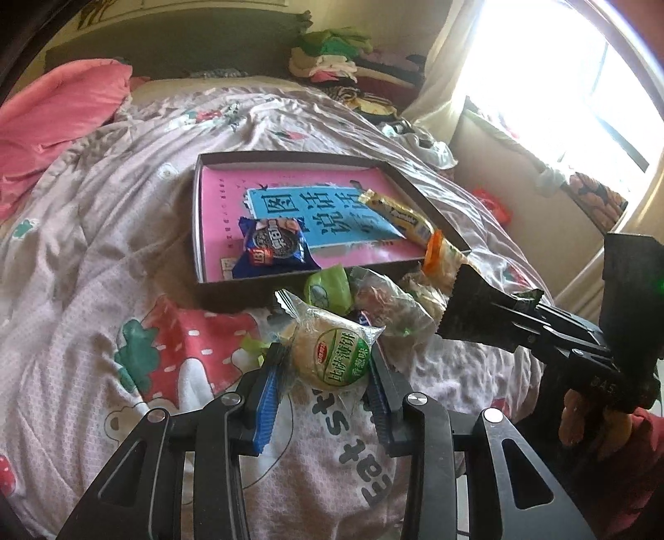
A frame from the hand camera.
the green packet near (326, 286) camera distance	19.0 cm
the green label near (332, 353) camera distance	10.4 cm
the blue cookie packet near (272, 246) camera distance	20.8 cm
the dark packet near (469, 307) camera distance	14.5 cm
